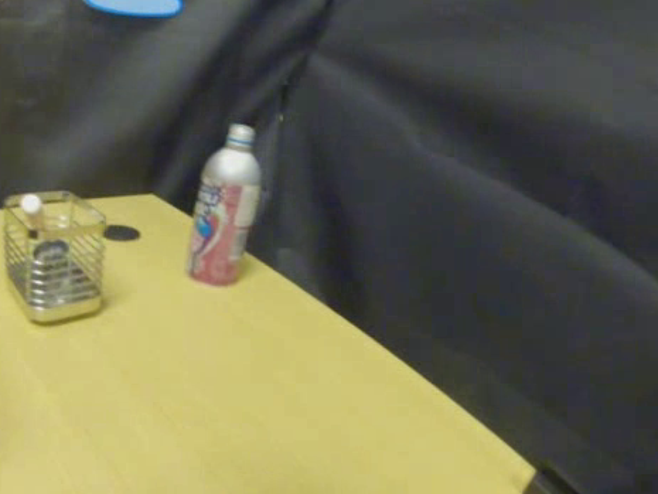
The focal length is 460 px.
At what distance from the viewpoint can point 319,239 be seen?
0.95m

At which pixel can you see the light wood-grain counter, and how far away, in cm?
(139, 412), 27.6 cm

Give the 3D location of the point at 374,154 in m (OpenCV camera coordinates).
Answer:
(0.095, -0.196, 0.860)

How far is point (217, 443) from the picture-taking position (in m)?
0.28

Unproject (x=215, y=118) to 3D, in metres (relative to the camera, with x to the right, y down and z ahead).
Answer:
(-0.180, -0.268, 0.790)

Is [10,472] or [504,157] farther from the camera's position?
[504,157]

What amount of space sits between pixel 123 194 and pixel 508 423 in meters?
0.82

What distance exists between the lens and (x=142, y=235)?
21.60 inches

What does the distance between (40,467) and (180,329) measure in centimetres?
20.2

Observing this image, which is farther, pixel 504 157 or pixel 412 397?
pixel 504 157

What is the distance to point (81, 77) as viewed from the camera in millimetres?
560

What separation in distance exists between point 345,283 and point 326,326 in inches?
17.18

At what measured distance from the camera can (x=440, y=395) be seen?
0.46 m

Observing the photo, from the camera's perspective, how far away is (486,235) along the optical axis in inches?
30.57

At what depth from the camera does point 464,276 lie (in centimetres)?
80.4

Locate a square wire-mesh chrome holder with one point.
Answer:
(54, 261)

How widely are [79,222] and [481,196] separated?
2.111 ft

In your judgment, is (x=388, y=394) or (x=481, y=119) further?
(x=481, y=119)

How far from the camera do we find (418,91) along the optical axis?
2.608 feet
